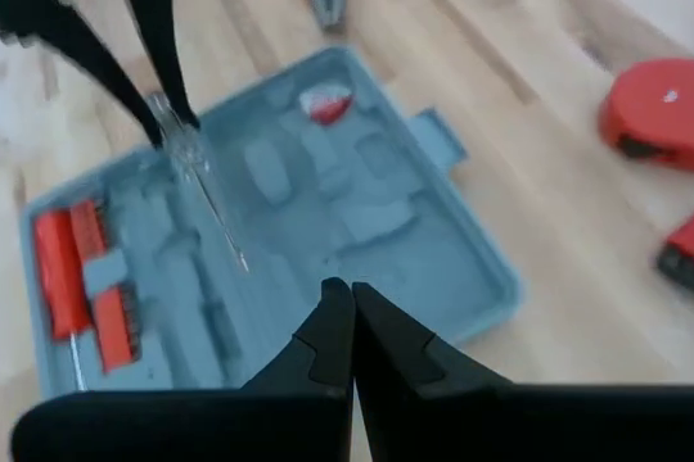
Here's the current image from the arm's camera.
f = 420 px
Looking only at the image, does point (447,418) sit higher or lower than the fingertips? lower
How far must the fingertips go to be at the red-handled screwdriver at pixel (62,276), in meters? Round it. 0.22
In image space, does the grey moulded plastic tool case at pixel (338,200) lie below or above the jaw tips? above
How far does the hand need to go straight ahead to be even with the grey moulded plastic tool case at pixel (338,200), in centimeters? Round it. 15
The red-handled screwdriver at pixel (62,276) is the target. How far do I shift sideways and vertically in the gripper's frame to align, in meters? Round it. left 0.17 and down 0.06
